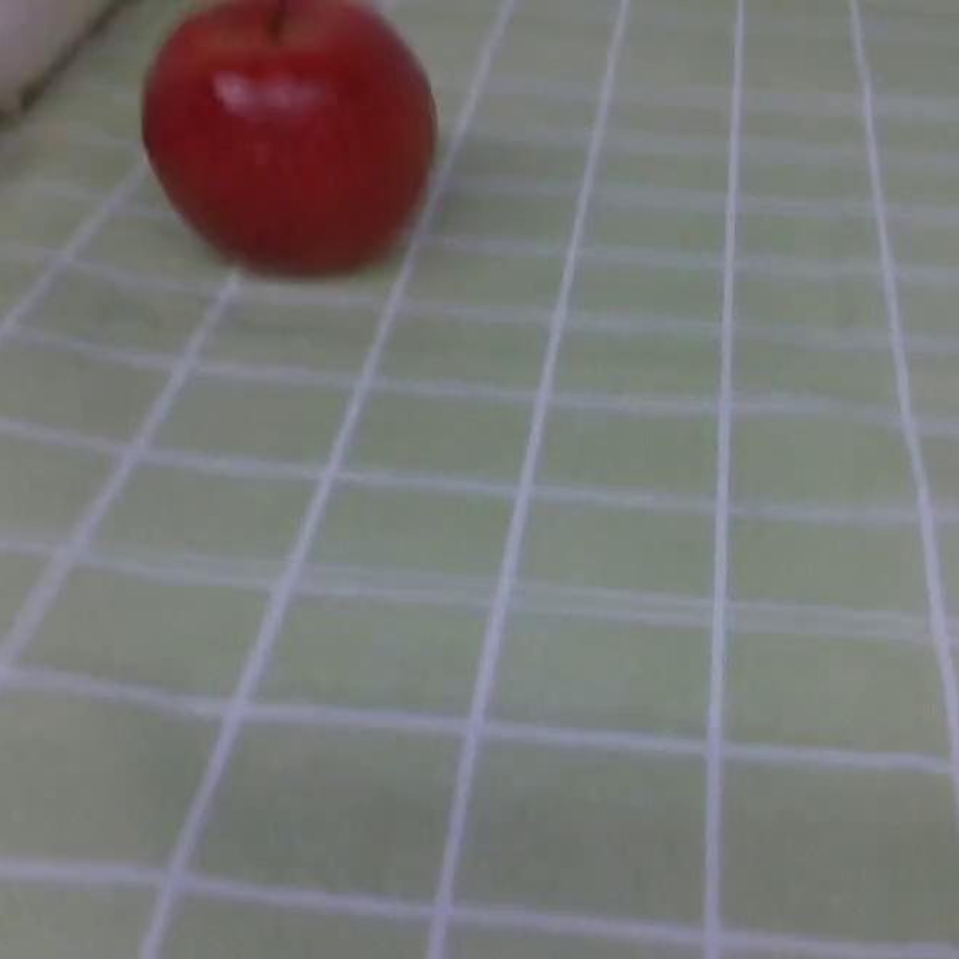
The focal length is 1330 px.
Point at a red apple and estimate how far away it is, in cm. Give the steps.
Position in the image: (288, 132)
Edge pixels: (142, 138), (436, 138)
Size in the image = 436 - 142 = 294 px
Actual size: about 7.9 cm
Distance from the camera = focal length * actual size / size in the image = 1330 * 7.9 / 294 = 35.7 cm
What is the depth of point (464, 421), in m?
0.34
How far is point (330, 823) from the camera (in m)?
0.25
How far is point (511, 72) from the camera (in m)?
0.50
